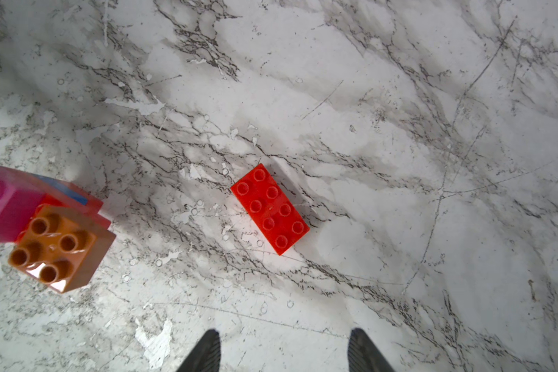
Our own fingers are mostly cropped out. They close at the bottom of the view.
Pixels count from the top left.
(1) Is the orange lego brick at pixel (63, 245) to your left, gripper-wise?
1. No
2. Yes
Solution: 2
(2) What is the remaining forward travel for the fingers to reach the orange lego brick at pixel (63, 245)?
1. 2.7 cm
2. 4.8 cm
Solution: 2
